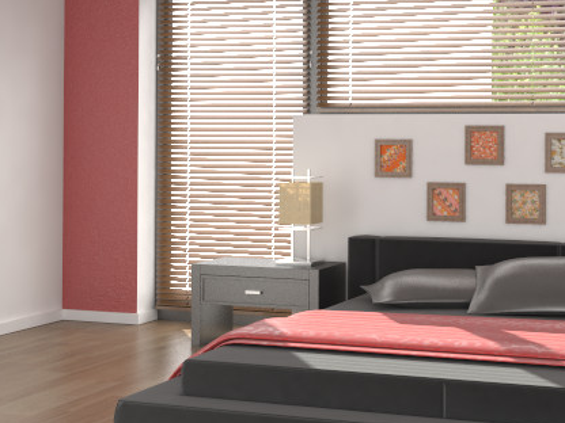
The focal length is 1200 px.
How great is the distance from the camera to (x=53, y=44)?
23.0 ft

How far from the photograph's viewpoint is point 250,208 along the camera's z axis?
690 cm

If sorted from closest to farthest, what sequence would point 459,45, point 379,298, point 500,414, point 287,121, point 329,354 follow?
point 500,414 → point 329,354 → point 379,298 → point 459,45 → point 287,121

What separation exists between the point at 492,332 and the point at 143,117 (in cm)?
318

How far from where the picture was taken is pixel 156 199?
23.5 ft

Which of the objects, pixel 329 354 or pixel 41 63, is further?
pixel 41 63

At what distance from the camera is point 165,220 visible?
710 cm

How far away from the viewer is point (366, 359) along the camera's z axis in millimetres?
4170

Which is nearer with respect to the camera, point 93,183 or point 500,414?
point 500,414

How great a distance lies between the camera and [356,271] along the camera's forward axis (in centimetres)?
617

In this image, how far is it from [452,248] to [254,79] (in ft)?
5.37

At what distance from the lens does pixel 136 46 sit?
6920 millimetres

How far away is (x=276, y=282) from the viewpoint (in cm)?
607

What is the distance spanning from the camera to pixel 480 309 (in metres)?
5.23

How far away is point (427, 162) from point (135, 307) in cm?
196

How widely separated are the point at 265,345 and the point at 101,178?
2923 mm

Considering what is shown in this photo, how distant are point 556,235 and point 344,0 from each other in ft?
5.89

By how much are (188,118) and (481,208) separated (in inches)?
75.9

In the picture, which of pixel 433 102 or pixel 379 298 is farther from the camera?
pixel 433 102

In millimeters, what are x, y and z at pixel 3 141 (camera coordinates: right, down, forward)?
(-1515, -384, 6603)

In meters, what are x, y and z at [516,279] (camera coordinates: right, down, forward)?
(1.02, 0.30, 5.25)

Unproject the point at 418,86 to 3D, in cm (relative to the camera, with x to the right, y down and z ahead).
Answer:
(74, -68, 646)

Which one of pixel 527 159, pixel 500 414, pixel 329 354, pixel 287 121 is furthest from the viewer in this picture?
pixel 287 121
